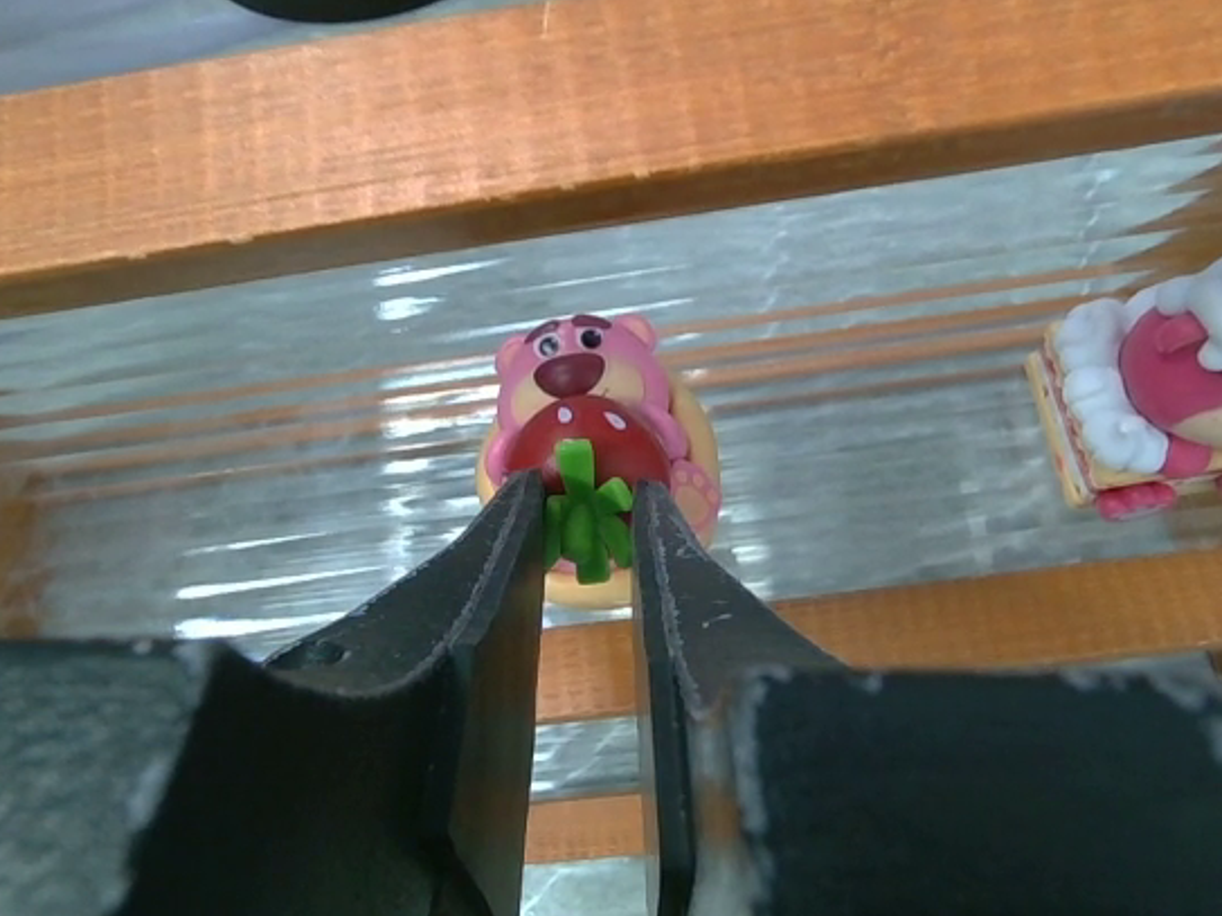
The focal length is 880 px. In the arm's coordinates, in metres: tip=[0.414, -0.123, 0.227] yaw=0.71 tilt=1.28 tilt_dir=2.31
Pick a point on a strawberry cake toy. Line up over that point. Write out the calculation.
Strawberry cake toy: pixel (1200, 381)
Spot straight below the gripper: (594, 498)
Gap right in the picture ≈ 0.108 m
Gap up in the picture ≈ 0.022 m
Picture right, in the arm's axes = (cos(yaw), sin(yaw)) = (cos(0.71), sin(0.71)) = (0.758, 0.652)
Picture up, in the arm's axes = (-sin(yaw), cos(yaw)) = (-0.652, 0.758)
Move = gap right × picture right + gap up × picture up = 0.108 × (0.758, 0.652) + 0.022 × (-0.652, 0.758) = (0.068, 0.087) m
Target = tip + move = (0.414, -0.123) + (0.068, 0.087) = (0.482, -0.036) m
Length of the move = √(0.068² + 0.087²) = 0.110 m
Lined up to begin with (within 0.02 m)? 0.110 ≥ 0.02, so no
